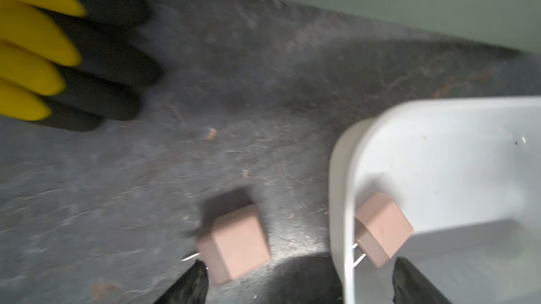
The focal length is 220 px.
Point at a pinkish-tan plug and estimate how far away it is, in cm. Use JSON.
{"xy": [384, 229], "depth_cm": 18.0}
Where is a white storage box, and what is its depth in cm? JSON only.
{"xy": [491, 170], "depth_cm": 22.6}
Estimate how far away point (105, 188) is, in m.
0.159
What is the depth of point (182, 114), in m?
0.163
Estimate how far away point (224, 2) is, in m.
0.159
